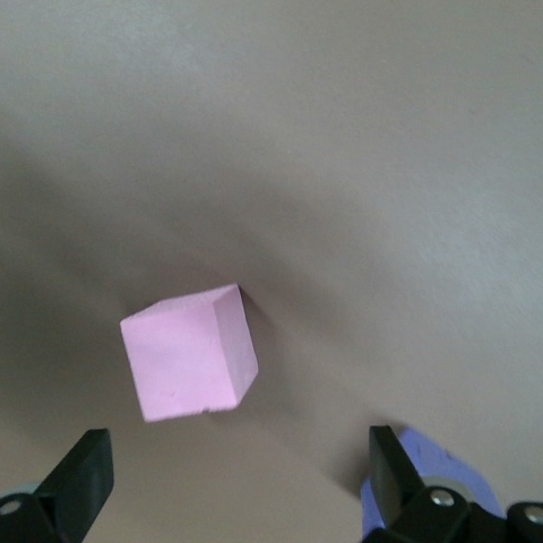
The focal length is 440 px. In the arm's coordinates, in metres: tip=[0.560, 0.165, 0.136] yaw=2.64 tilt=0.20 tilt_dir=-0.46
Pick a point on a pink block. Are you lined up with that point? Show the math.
Pink block: pixel (189, 345)
Going straight down, the gripper lands at: (292, 337)
Gap right in the picture ≈ -0.048 m
Gap up in the picture ≈ 0.011 m
Picture right, in the arm's axes = (cos(yaw), sin(yaw)) = (cos(2.64), sin(2.64)) = (-0.877, 0.481)
Picture up, in the arm's axes = (-sin(yaw), cos(yaw)) = (-0.481, -0.877)
Move = gap right × picture right + gap up × picture up = -0.048 × (-0.877, 0.481) + 0.011 × (-0.481, -0.877) = (0.037, -0.033) m
New position = tip + move = (0.560, 0.165) + (0.037, -0.033) = (0.597, 0.132) m
Length of the move = √(0.037² + (-0.033)²) = 0.050 m
Lined up (within 0.02 m)? 0.050 ≥ 0.02, so no
